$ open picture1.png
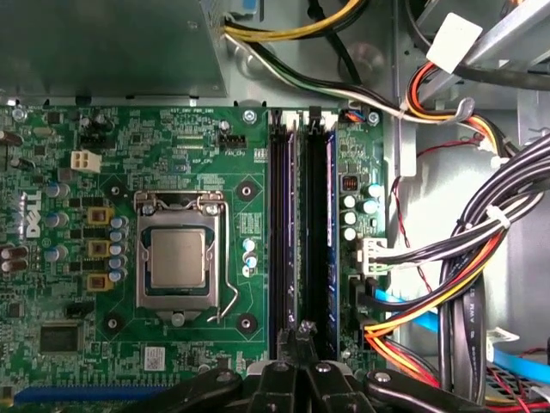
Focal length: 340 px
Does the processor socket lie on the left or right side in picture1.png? left
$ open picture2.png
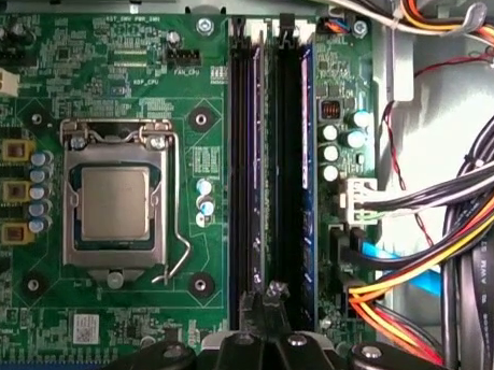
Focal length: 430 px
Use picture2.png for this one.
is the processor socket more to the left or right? left
